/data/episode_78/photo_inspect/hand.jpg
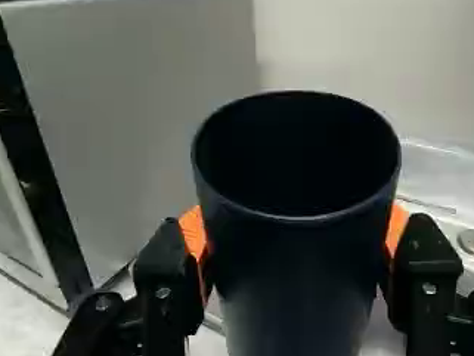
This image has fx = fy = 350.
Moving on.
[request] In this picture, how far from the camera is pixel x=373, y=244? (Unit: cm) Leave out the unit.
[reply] 10.5
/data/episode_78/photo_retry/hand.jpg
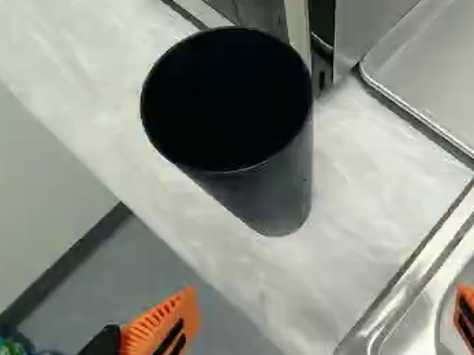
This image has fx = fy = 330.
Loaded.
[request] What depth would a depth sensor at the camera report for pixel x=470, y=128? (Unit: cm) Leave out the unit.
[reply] 30.4
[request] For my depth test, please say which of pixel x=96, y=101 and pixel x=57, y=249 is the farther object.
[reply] pixel x=57, y=249
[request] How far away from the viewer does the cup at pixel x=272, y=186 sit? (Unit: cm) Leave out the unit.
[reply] 19.1
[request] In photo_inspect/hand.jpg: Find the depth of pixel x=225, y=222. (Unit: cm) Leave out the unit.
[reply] 10.0
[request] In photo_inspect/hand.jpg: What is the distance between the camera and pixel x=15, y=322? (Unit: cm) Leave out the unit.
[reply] 44.9
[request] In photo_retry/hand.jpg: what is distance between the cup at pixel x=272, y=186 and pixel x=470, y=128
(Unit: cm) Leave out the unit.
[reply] 25.6
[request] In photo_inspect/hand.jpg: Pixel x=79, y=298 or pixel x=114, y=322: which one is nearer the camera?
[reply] pixel x=114, y=322
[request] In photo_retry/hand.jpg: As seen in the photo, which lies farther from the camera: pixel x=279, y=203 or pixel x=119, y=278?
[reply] pixel x=119, y=278
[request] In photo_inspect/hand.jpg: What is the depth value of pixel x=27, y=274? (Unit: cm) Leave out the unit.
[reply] 43.0
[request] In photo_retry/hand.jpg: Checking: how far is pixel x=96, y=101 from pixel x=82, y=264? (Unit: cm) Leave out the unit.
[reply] 110.8
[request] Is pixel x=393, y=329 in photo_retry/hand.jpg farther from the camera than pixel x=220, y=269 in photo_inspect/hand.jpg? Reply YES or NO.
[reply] YES.
